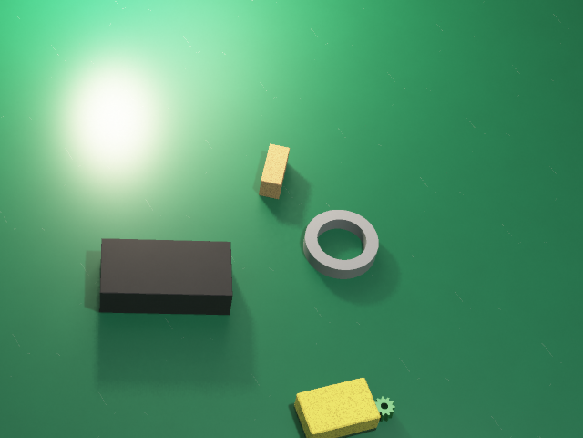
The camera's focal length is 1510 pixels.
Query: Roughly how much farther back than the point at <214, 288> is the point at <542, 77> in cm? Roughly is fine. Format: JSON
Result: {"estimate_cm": 40}
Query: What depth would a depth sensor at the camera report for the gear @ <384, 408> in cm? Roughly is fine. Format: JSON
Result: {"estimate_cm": 216}
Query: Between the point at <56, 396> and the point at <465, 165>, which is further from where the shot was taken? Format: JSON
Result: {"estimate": "point at <465, 165>"}
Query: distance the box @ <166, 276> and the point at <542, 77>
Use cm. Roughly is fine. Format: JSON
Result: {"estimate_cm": 80}
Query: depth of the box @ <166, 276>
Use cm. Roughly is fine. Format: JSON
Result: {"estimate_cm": 219}
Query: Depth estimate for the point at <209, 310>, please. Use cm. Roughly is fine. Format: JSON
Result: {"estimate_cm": 222}
